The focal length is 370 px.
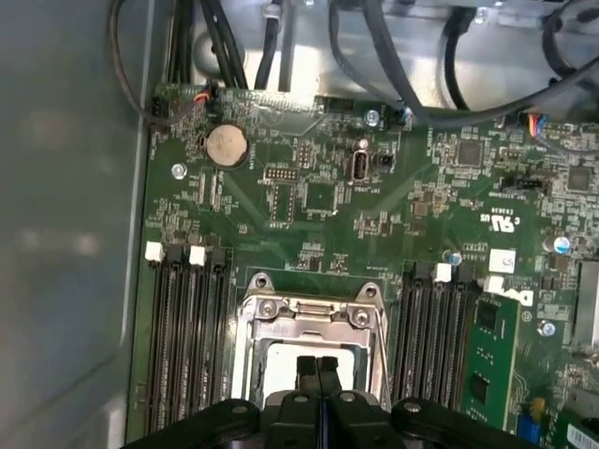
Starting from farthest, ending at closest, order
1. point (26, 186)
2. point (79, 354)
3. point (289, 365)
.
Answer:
point (289, 365), point (79, 354), point (26, 186)

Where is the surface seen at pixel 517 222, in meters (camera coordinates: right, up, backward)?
(0.113, 0.003, -0.189)

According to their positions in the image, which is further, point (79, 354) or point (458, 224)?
point (458, 224)

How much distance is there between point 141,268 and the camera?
18.6 cm

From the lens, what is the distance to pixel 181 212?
0.616 feet

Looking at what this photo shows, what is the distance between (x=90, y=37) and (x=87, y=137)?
0.116ft

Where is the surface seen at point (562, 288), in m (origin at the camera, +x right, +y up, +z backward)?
(0.137, -0.031, -0.189)

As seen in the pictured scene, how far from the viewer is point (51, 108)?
0.116 m

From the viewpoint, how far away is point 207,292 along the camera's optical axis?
18.6cm

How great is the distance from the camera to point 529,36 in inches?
7.96

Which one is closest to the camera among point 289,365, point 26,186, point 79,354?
point 26,186

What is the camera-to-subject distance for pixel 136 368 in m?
0.188

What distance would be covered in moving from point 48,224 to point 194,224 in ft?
0.244

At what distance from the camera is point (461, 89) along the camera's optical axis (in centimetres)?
20.0

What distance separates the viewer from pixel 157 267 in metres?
0.179

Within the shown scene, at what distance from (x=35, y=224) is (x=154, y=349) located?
9.7 cm

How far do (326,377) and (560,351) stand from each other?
13.7 centimetres

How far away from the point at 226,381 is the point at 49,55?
0.156 m

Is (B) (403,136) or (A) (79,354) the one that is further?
(B) (403,136)

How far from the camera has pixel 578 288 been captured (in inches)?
7.47

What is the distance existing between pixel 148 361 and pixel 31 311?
0.083m

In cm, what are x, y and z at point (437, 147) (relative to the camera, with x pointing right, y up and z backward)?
(7.1, 4.1, -18.8)

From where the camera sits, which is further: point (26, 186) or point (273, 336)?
point (273, 336)
